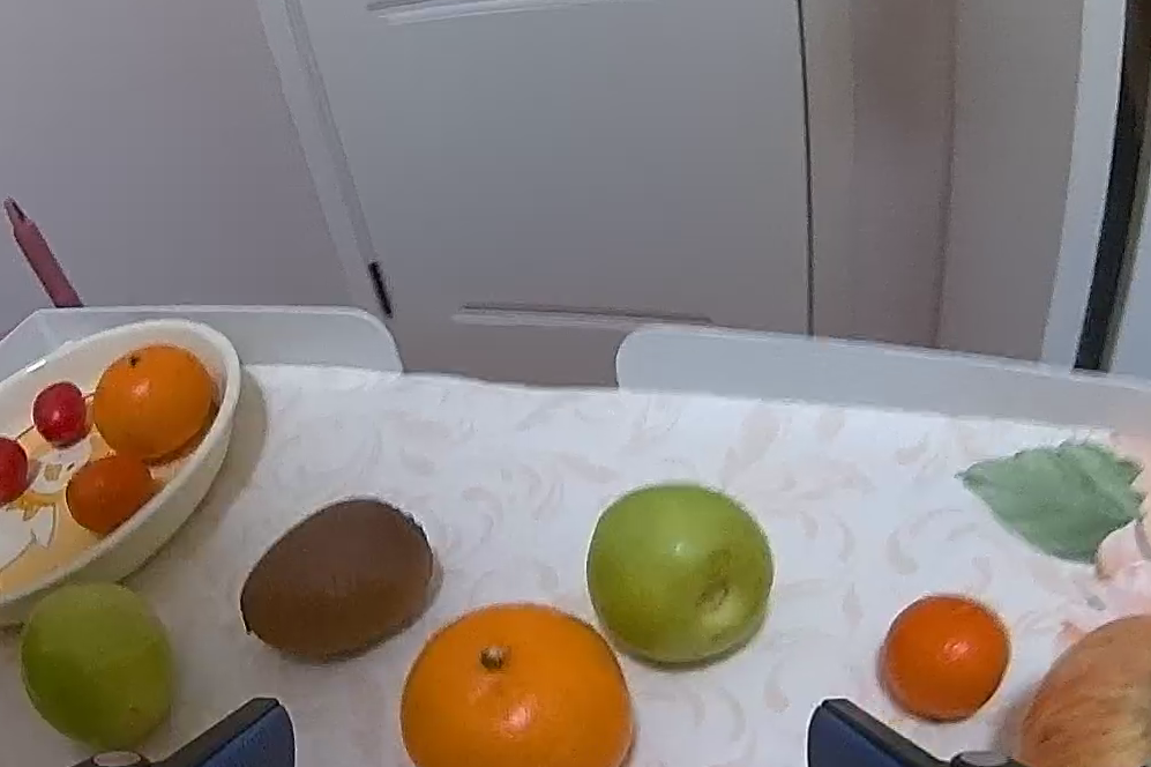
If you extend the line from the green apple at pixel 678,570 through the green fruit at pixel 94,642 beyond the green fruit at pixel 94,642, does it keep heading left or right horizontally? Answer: left
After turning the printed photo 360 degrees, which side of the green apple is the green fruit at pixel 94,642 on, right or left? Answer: left
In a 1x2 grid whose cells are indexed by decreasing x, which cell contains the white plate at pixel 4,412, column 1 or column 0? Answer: column 1
